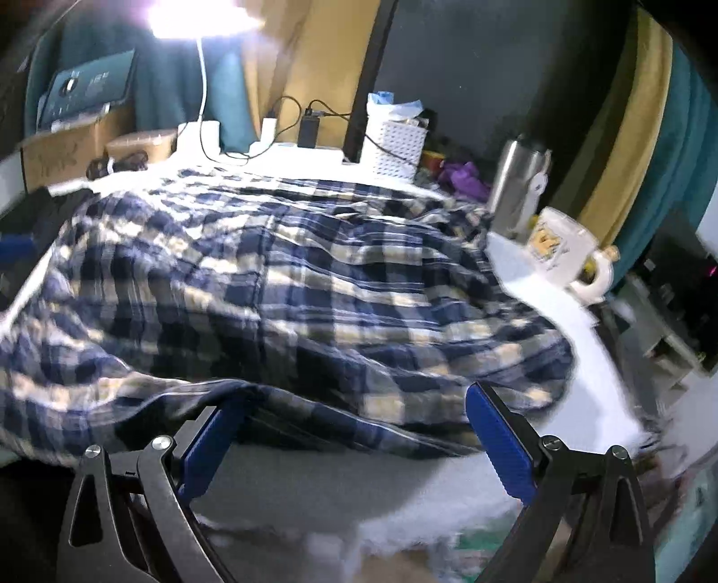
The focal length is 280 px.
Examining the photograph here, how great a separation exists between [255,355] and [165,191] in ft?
1.081

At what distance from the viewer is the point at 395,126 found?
0.402 m

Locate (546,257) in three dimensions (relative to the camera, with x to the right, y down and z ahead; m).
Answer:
(0.255, -0.066, 0.306)

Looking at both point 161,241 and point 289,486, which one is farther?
point 161,241

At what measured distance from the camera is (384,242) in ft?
0.691

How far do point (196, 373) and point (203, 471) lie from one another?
0.073 meters

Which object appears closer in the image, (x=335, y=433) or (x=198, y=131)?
(x=335, y=433)

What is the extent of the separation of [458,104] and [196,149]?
568 millimetres

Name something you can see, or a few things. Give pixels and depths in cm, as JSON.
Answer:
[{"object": "white basket", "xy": [395, 148], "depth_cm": 43.4}, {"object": "white-covered tabletop", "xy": [579, 327], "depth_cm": 25.1}, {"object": "pants", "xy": [287, 287], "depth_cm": 18.2}, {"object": "steel tumbler", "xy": [515, 179], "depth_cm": 32.2}, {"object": "mug", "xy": [565, 250], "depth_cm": 28.1}]

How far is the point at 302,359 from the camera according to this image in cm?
12.3

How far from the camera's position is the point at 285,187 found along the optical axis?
32.8 centimetres

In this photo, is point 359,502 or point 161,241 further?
point 161,241

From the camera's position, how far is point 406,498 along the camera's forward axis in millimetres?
112

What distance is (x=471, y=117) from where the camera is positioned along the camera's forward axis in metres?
0.478

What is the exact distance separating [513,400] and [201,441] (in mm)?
150

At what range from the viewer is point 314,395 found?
12.2 centimetres

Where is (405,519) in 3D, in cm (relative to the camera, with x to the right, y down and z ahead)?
(2.3, 10.4, 10.3)

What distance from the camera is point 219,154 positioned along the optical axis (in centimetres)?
46.0
